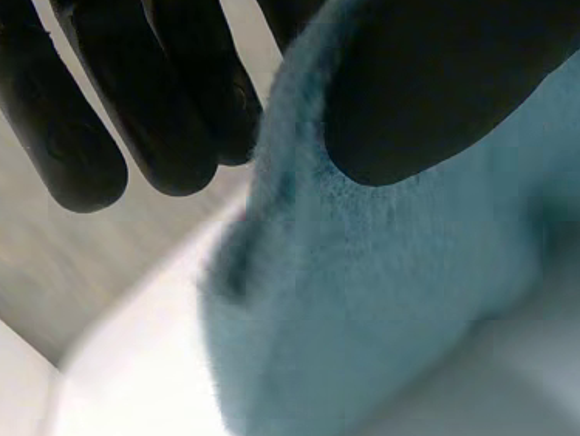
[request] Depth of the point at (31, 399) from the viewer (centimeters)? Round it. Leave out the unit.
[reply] 52
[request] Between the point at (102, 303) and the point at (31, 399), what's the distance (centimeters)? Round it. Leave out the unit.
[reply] 13
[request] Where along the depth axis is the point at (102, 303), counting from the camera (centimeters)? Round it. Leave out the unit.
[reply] 63
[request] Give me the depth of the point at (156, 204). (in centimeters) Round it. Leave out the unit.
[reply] 62
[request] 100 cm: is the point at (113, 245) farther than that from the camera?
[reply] no
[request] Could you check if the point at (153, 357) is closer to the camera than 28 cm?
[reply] no
